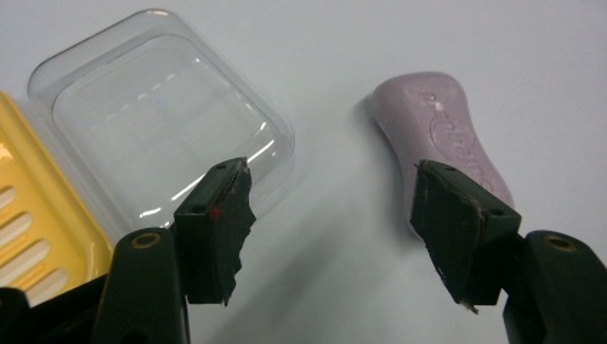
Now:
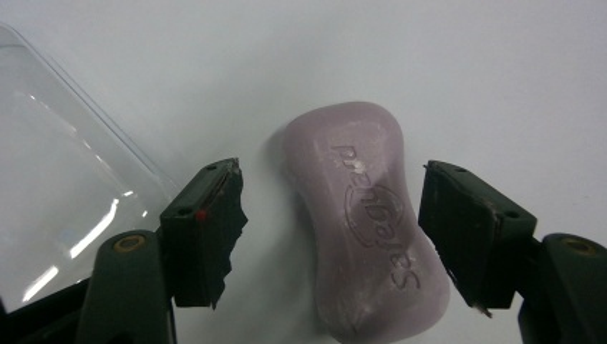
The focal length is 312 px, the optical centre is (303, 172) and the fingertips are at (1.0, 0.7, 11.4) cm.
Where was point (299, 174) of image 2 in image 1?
[391, 114]
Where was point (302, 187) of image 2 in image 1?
[393, 124]
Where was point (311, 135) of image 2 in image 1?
[401, 85]
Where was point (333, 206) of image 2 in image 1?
[420, 132]
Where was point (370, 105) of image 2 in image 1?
[442, 73]
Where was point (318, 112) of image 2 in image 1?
[403, 75]
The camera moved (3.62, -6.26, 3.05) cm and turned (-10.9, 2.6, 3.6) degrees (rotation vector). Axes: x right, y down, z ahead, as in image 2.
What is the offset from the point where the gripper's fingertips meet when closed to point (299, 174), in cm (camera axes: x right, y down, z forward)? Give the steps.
In image 1: (391, 114)
Lens distortion: small
Corrected for the turn = (391, 114) rotated by (10.9, -2.6, -3.6) degrees = (375, 45)
Parallax in y = 45 - 174 = -129 px
Pixels from centre = 45 - 172 = -127 px
Depth = (focal length · move down - pixels from centre · move ahead) / parallax = (312 · (-6.26) - (-127) · 3.05) / (-129) = (-1953.12 - (-387.35)) / (-129) = -1565.77 / (-129) = 12.1 cm
Right of the camera = (x - centre x) · depth / focal length = (299 - 303) · 12.1 / 312 = -0.2 cm
Down from the camera = (y - centre y) · depth / focal length = (174 - 172) · 12.1 / 312 = 0.1 cm
Offset = (right, down, depth) - fingertips = (-0.2, 0.1, 12.1) - (1.0, 0.7, 11.4) = (-1.2, -0.6, 0.7) cm
Would the fingertips close on that exact spot? maybe
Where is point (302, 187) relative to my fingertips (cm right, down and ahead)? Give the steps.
In image 1: (393, 124)
Lens distortion: small
Corrected for the turn = (393, 124) rotated by (10.9, -2.6, -3.6) degrees = (377, 56)
Parallax in y = 56 - 187 = -131 px
Pixels from centre = 56 - 172 = -116 px
Depth = (focal length · move down - pixels from centre · move ahead) / parallax = (312 · (-6.26) - (-116) · 3.05) / (-131) = (-1953.12 - (-353.8)) / (-131) = -1599.32 / (-131) = 12.2 cm
Right of the camera = (x - centre x) · depth / focal length = (302 - 303) · 12.2 / 312 = 0.0 cm
Down from the camera = (y - centre y) · depth / focal length = (187 - 172) · 12.2 / 312 = 0.6 cm
Offset = (right, down, depth) - fingertips = (0.0, 0.6, 12.2) - (1.0, 0.7, 11.4) = (-1.0, -0.1, 0.8) cm
Would the fingertips close on that exact spot? maybe
